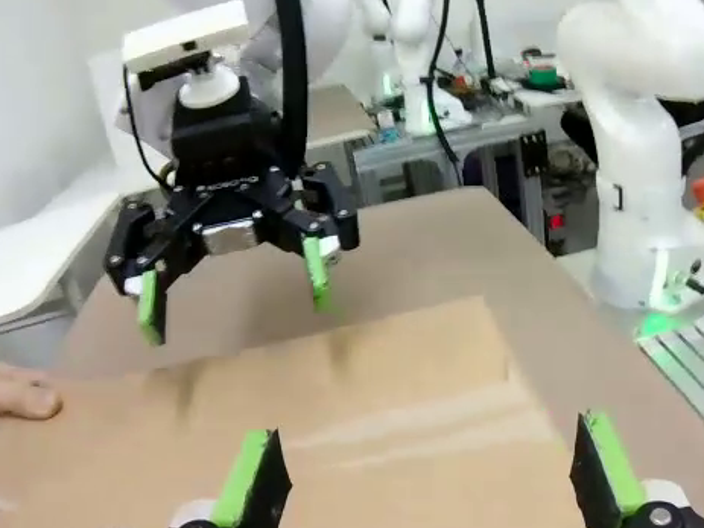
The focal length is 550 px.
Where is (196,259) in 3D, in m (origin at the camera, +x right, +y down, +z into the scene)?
(-0.097, -0.003, 0.337)

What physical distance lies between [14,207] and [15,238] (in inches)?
31.69

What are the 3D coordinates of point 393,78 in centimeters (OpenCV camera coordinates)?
(15.3, -71.7, 204.7)

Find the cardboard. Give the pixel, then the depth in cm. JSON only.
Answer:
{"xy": [358, 413], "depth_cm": 27.5}

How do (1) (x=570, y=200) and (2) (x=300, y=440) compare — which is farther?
(1) (x=570, y=200)

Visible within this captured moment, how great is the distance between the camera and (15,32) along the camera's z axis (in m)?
1.917

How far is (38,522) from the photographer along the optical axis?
0.235 metres

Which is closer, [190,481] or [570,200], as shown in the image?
[190,481]

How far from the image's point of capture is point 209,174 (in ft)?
1.117

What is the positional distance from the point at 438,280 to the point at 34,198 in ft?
6.403

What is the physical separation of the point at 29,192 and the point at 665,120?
7.010 ft

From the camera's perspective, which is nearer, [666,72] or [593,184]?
[666,72]

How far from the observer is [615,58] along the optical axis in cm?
54.6

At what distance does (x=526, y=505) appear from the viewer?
0.200 m

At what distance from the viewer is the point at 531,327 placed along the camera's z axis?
46.9 cm

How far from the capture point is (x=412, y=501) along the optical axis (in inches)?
8.50

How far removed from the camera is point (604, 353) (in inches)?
16.30

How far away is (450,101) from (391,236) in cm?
104.9
